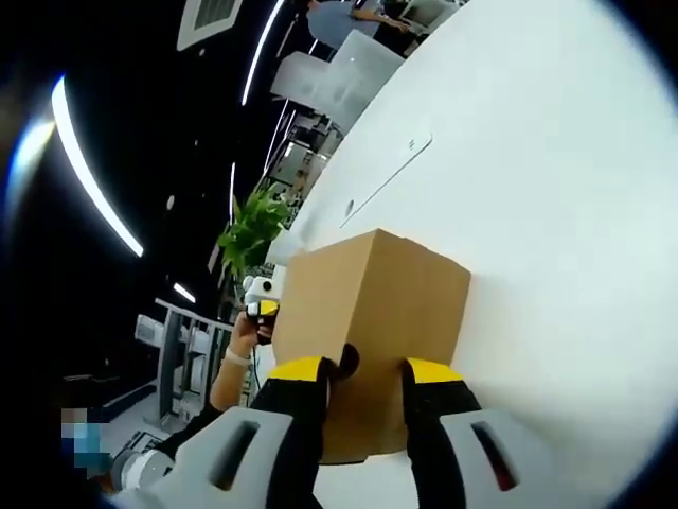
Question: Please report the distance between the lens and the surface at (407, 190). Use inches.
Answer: 10.7 in

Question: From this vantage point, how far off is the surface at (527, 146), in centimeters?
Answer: 12.0 cm

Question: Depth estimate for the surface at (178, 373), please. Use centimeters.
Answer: 256.2 cm

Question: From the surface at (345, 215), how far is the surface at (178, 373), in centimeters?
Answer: 420.7 cm

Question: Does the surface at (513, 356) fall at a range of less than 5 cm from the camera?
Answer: nope

